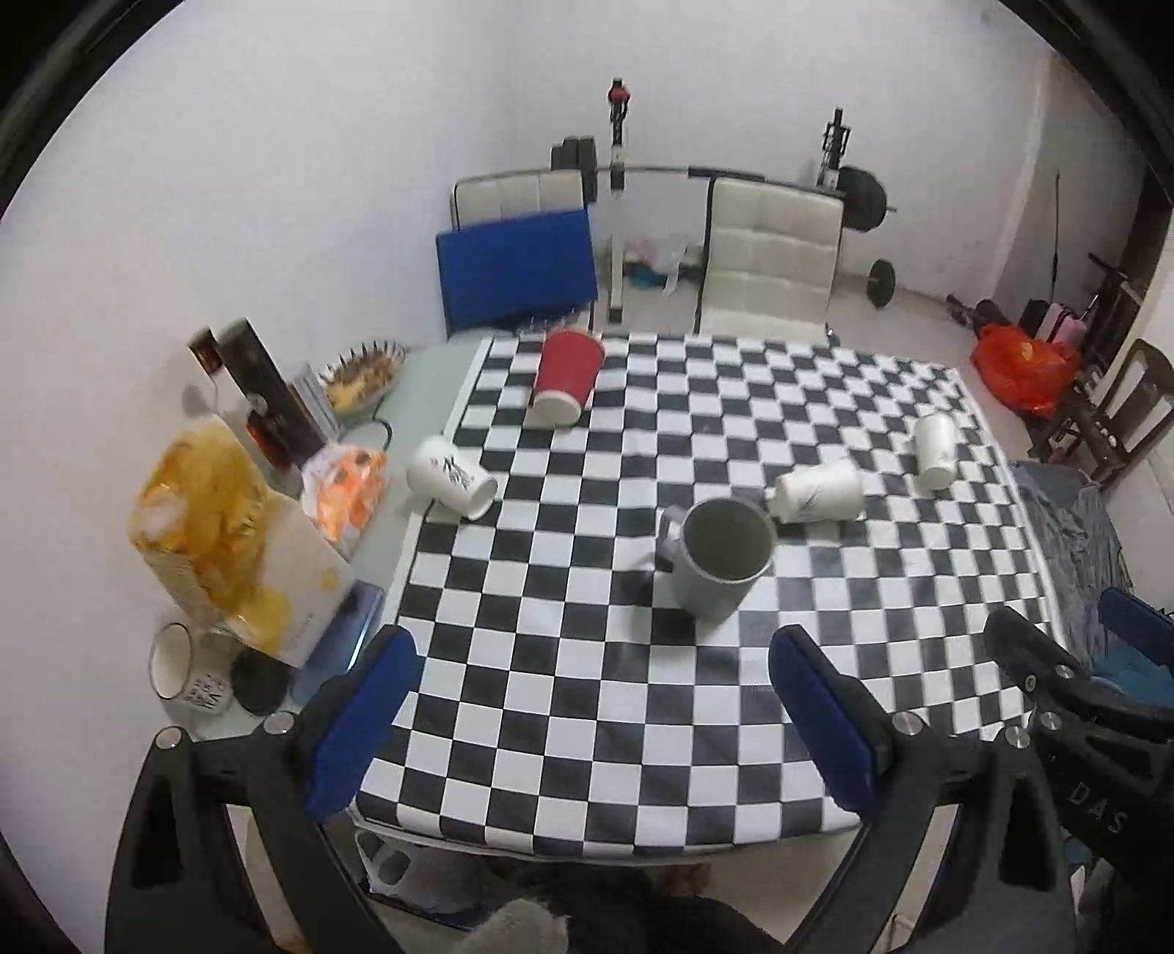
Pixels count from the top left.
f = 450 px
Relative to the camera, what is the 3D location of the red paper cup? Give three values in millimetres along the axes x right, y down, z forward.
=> [-29, -152, 555]
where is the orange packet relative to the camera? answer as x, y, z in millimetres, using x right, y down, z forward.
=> [-295, -15, 492]
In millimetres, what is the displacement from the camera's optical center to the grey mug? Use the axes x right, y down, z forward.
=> [127, 63, 422]
